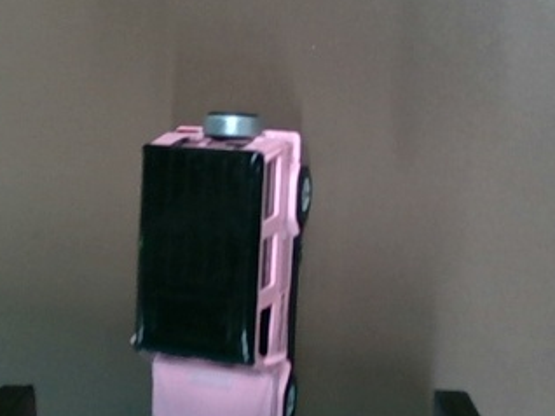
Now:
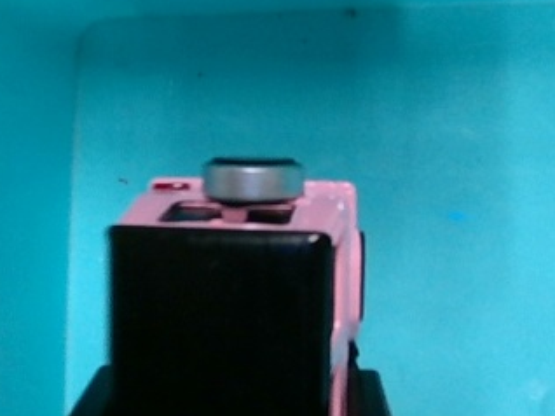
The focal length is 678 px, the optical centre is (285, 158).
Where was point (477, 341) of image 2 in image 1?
out of view
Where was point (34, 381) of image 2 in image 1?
out of view
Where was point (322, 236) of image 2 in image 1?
moved
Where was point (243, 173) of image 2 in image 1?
moved
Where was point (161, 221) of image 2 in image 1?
moved
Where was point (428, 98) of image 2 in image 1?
out of view
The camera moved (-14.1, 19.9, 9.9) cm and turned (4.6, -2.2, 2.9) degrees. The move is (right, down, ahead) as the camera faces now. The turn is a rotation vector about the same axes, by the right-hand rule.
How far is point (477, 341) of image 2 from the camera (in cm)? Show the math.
Match in image 1: out of view, so can't triangulate
Depth by eye ~ 18.6 cm
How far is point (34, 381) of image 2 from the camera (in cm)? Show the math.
Match in image 1: out of view, so can't triangulate
Depth by eye ~ 20.0 cm
